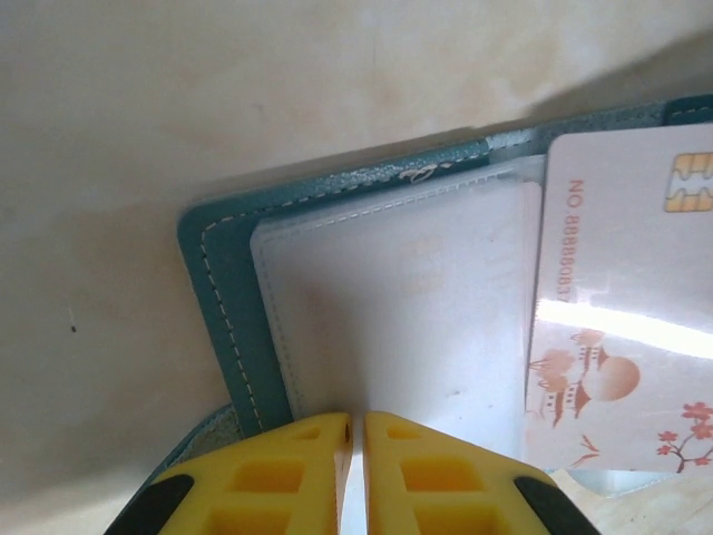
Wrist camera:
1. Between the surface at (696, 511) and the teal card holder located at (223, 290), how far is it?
Roughly 227 mm
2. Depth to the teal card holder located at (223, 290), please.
Roughly 75 mm
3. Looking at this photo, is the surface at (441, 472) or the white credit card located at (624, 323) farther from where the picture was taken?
The white credit card located at (624, 323)
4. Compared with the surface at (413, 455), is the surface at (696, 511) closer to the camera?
No
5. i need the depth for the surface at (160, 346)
Roughly 79 mm
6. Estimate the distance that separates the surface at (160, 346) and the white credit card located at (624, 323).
Roughly 95 mm
